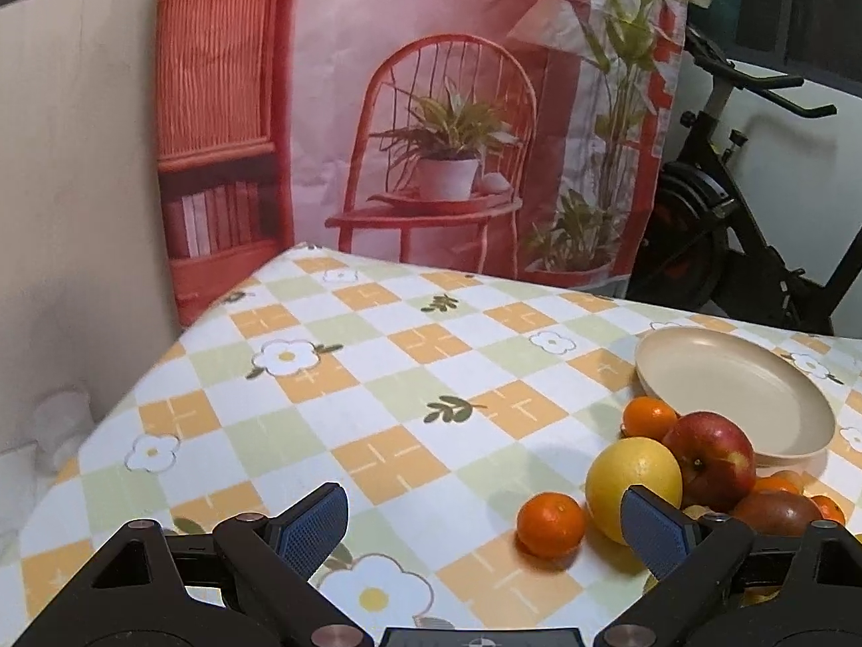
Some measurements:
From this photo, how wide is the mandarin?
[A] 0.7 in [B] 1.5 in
[B]
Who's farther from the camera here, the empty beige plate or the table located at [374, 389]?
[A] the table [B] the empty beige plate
[B]
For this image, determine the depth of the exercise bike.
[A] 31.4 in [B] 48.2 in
[B]
